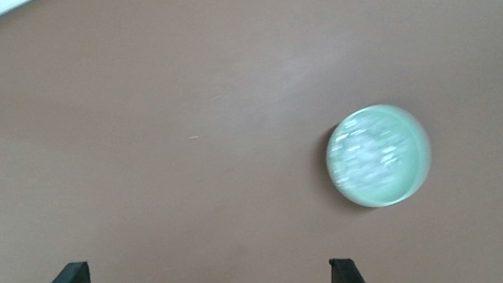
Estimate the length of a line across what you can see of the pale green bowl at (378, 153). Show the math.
True span ≈ 13.4 cm
Edges: (356, 112), (400, 199)
Span in pixels = √((400 - 356)² + (199 - 112)²) = 97 px
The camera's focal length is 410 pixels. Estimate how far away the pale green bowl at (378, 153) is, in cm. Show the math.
Distance = focal length · true span / span in pixels = 410 · 13.4 / 97 = 56.6 cm
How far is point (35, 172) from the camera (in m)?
0.566
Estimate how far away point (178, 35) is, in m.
0.599
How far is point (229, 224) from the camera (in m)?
0.580
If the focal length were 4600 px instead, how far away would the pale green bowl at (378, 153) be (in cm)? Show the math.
Distance = focal length · true span / span in pixels = 4600 · 13.4 / 97 = 635.5 cm
